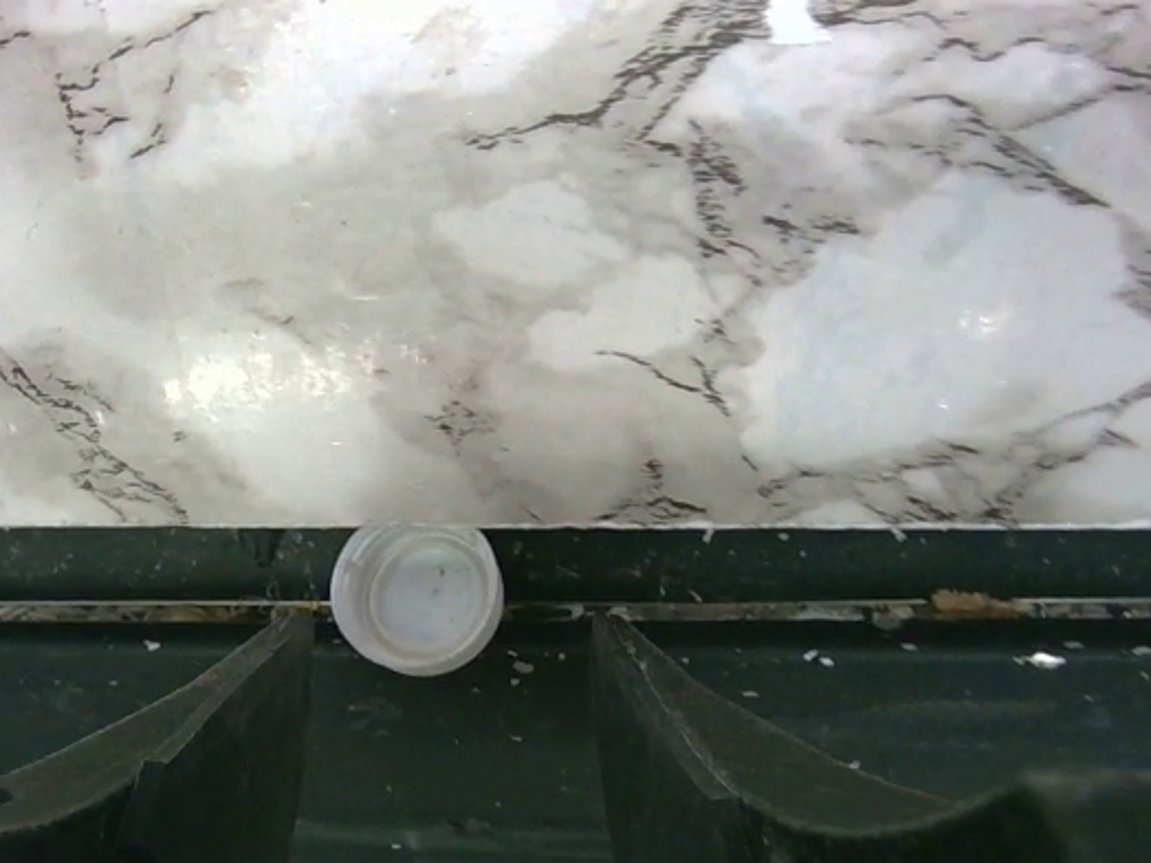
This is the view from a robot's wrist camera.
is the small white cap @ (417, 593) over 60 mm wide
no
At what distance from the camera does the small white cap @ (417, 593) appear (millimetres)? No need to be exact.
158
